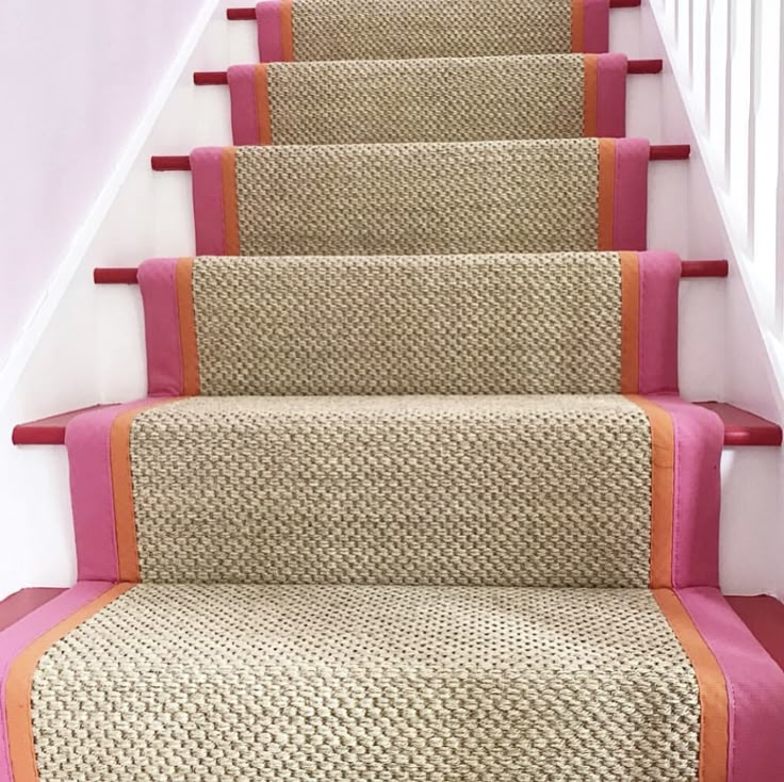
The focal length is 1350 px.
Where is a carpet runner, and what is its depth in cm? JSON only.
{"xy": [421, 199], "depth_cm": 202.7}
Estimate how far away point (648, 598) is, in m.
1.550
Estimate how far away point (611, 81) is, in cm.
222.8
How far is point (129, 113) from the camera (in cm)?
209.1
